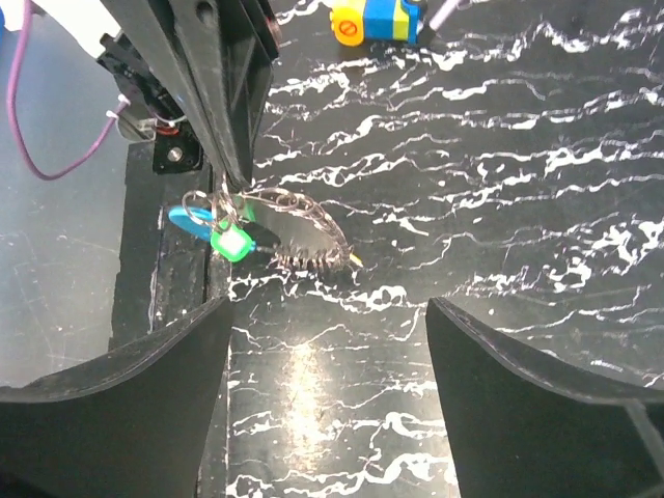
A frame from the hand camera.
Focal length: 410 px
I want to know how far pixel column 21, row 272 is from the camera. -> About 54.5 cm from the camera.
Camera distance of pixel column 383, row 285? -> The depth is 45.2 cm.
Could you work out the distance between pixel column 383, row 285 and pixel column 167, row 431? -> About 37.1 cm.
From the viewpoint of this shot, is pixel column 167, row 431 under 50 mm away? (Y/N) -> N
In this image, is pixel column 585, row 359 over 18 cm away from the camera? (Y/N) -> Y
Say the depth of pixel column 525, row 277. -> Around 42.8 cm.
